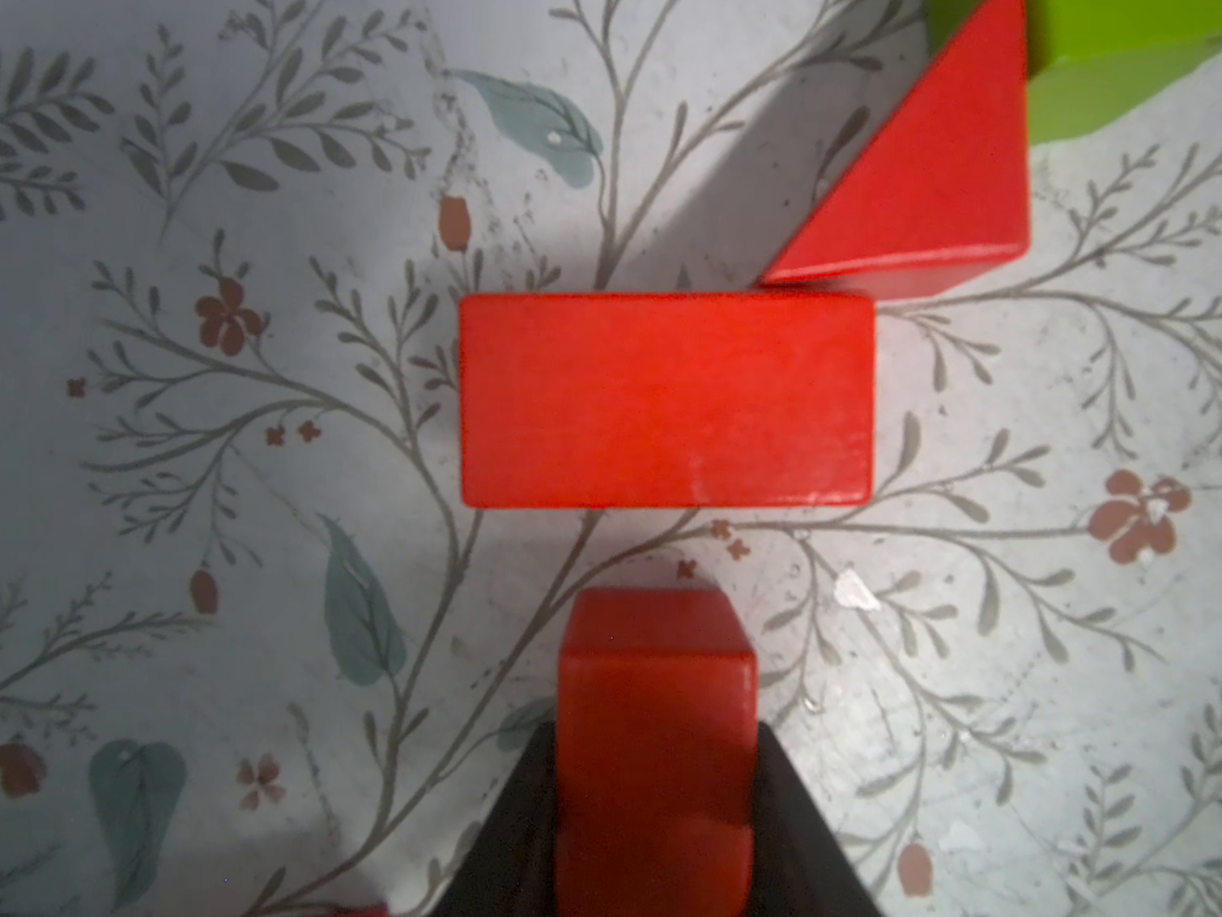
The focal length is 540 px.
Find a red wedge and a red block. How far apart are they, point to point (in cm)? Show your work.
Red wedge: pixel (932, 183), depth ≈ 7.7 cm
Red block: pixel (655, 695), depth ≈ 7.9 cm
Difference across the image ≈ 7.9 cm
Depth difference = 7.9 − 7.7 = 0.2 cm
Total distance = √(difference across the image² + depth difference²) = √(7.9² + 0.2²) = 7.9 cm
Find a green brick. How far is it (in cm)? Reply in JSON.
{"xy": [1134, 14], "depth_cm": 7.5}
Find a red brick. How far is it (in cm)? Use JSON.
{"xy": [667, 399], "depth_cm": 7.6}
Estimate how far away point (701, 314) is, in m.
0.076
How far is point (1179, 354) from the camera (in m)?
0.104
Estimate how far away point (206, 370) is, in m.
0.104
